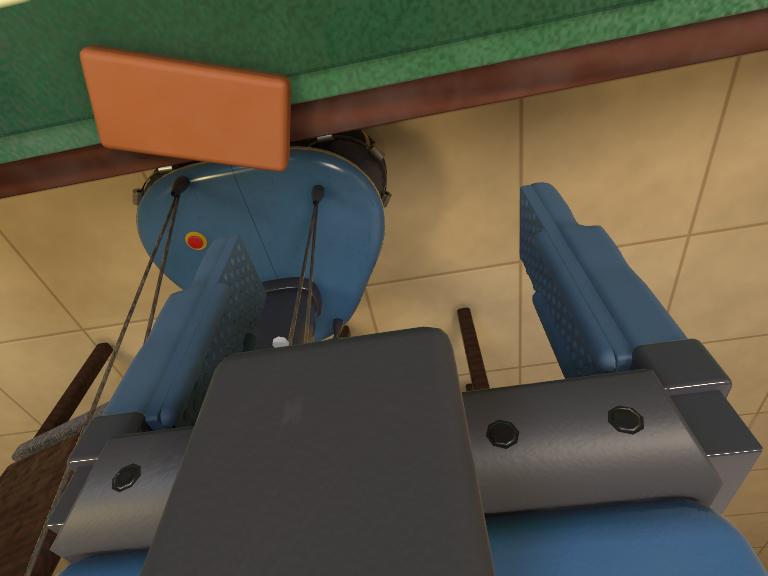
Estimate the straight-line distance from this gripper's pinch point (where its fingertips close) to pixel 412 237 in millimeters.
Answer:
1185

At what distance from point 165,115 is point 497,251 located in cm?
116.1

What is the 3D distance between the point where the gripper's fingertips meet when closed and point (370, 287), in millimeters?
1291

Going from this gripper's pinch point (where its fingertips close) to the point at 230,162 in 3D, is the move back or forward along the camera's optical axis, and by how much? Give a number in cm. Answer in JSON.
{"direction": "forward", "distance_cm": 18.7}

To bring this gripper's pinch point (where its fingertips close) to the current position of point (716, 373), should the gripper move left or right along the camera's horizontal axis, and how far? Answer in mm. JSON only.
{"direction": "right", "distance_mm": 58}

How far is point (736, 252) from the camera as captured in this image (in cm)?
138.0

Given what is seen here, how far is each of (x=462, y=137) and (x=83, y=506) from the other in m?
1.182

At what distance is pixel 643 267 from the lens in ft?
4.631

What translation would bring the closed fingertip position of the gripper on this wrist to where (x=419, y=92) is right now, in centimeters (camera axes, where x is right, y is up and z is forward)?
(2.7, 13.3, 18.0)

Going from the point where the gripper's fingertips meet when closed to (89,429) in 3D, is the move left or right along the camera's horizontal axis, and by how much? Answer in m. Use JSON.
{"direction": "left", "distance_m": 0.062}

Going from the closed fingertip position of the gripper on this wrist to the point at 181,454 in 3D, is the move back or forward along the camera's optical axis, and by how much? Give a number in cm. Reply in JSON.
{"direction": "back", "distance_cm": 8.3}

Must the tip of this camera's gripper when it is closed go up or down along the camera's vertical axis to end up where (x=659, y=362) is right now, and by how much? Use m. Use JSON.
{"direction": "down", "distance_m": 0.029}

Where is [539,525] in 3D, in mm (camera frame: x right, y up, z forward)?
(20, -30, 56)

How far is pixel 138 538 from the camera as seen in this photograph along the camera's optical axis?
6.4 centimetres

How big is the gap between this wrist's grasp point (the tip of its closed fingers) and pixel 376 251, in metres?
0.887

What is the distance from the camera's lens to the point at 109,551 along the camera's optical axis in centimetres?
6.6

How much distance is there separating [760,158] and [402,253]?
99.7cm

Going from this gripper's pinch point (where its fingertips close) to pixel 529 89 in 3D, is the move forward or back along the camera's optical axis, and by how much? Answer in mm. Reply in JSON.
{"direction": "forward", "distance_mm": 179}

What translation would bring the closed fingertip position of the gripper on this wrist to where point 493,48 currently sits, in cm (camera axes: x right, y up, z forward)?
(7.7, 15.3, 15.4)

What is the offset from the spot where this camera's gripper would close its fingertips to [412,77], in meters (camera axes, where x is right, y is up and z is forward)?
(0.021, 0.138, 0.166)
